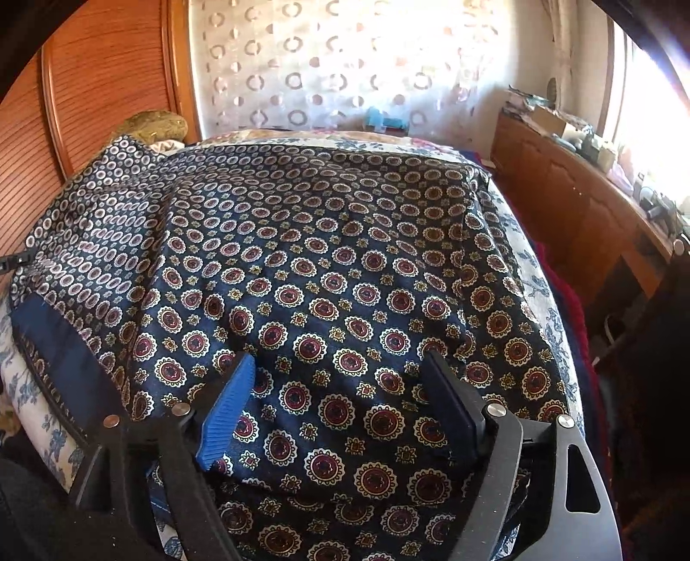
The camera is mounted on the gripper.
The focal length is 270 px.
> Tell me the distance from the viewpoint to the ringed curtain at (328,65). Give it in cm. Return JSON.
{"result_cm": 144.3}
